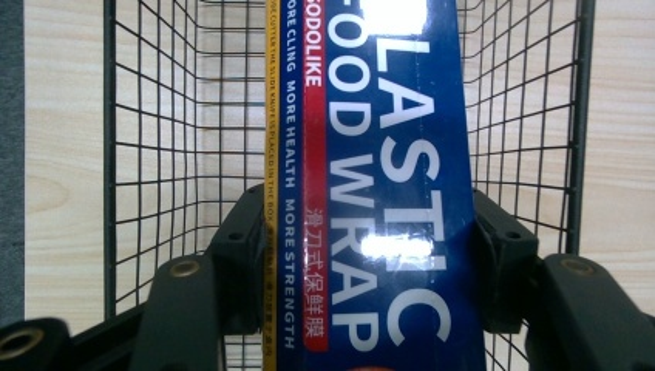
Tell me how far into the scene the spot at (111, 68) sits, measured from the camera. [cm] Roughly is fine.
about 10 cm
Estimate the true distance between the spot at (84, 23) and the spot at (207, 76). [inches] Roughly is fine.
about 3 in
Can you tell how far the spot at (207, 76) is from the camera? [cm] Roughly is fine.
about 18 cm
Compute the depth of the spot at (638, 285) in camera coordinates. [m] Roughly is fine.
about 0.19 m
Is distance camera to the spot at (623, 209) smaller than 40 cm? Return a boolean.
true
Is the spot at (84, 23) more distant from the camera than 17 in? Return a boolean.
false
